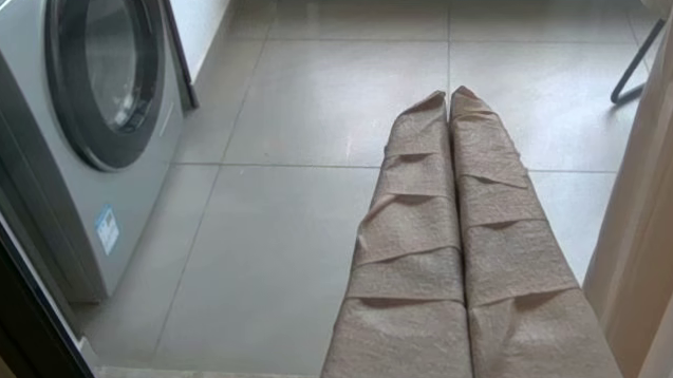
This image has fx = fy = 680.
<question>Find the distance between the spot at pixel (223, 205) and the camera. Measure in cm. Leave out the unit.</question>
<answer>159.3</answer>
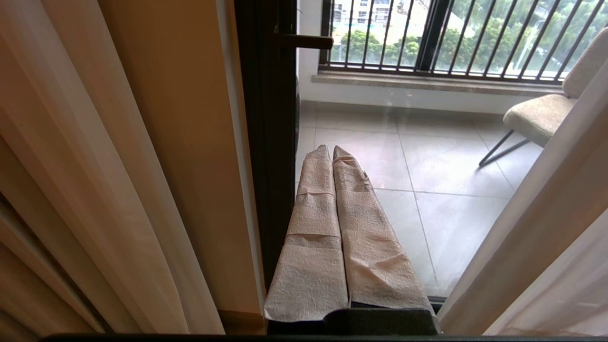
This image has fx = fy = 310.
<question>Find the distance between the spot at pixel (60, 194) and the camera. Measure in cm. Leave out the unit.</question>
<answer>58.3</answer>
